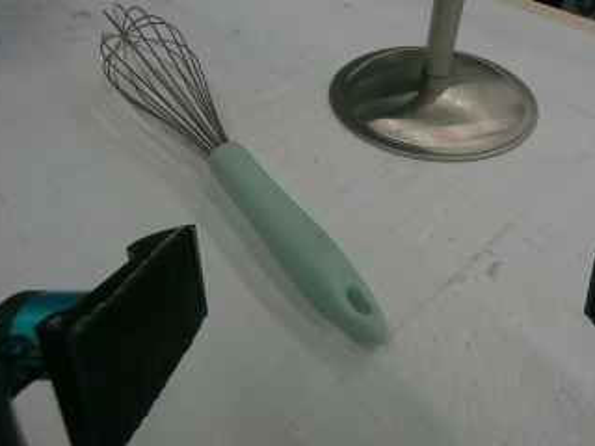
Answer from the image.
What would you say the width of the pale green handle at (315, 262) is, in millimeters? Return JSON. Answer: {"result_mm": 23}
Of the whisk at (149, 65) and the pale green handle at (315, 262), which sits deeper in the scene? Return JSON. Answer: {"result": "whisk"}
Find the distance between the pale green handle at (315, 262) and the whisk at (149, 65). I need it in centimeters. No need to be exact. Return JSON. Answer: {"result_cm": 25}
